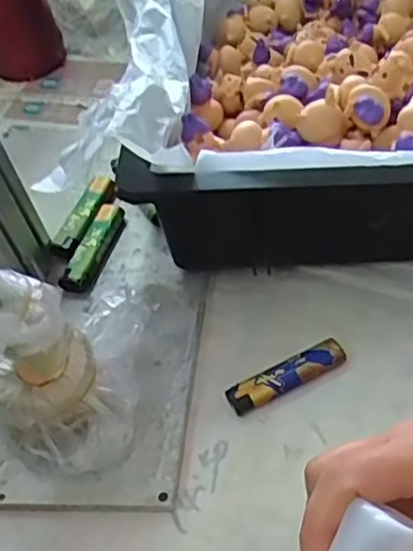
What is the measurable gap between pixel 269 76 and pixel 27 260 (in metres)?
0.231

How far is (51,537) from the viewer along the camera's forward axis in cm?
37.9

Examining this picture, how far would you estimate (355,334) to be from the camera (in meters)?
0.437

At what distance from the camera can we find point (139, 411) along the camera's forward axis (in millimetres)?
414

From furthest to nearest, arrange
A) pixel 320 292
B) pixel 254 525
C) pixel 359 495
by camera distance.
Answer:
1. pixel 320 292
2. pixel 254 525
3. pixel 359 495

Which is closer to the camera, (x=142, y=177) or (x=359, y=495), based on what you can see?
(x=359, y=495)

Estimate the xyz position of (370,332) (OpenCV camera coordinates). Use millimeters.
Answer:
(111, 38, 435)

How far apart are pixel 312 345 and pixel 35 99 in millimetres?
400

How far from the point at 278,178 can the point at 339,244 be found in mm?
80

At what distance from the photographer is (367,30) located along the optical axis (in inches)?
23.07

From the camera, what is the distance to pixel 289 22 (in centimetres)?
66.1

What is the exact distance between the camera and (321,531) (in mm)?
235

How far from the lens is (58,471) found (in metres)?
0.389

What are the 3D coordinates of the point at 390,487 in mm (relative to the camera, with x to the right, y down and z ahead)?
(70, 80, 236)

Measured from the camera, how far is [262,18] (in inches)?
25.76

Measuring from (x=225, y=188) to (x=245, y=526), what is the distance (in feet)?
0.650

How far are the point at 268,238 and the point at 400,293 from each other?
100 millimetres

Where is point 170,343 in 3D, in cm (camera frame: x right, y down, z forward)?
(-2.3, 4.6, 44.8)

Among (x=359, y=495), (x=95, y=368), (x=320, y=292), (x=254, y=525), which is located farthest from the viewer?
(x=320, y=292)

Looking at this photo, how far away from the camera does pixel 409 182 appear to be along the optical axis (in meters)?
0.391

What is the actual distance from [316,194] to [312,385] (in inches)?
4.63

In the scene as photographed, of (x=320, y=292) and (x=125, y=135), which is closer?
(x=125, y=135)

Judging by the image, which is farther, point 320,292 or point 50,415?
point 320,292
